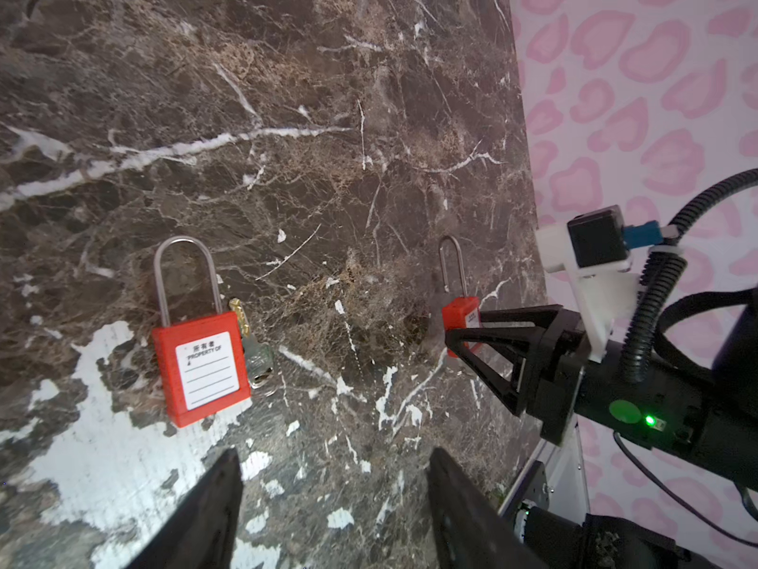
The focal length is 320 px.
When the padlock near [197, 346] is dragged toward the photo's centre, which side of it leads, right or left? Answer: right
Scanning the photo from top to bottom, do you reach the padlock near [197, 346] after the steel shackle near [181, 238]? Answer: yes
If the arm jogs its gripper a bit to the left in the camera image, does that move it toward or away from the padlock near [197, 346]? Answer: toward
